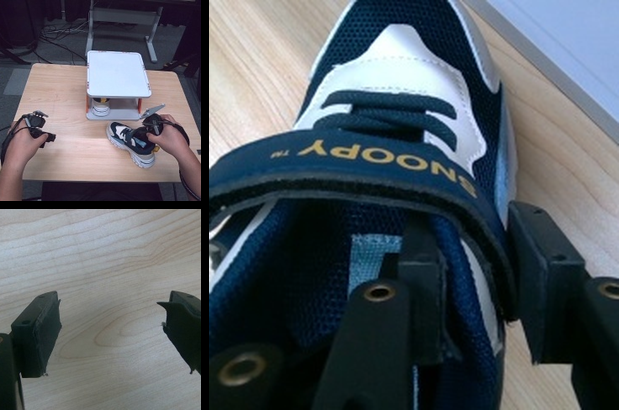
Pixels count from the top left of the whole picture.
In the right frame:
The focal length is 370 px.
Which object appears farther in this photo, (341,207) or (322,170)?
(341,207)

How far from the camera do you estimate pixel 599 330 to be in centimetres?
5.9

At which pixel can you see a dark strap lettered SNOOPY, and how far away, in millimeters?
(372, 161), 76 millimeters

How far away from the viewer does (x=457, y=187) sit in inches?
3.10

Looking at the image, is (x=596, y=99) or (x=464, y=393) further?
(x=596, y=99)

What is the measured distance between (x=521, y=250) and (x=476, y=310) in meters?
0.02

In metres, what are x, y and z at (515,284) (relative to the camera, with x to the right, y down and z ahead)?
(0.024, 0.019, 0.087)

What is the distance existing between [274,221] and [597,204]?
0.14 metres

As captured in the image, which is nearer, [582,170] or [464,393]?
[464,393]

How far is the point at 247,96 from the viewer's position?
19.1 centimetres

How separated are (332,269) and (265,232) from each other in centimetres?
1.8

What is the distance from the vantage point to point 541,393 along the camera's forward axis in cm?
15.2

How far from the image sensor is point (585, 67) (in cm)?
17.5

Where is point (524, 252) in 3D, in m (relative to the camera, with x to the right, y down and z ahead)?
(0.025, 0.011, 0.083)

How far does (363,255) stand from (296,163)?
30mm

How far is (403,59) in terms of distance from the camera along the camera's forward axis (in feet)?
0.36

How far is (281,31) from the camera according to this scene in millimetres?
198

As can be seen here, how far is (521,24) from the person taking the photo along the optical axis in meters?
0.18
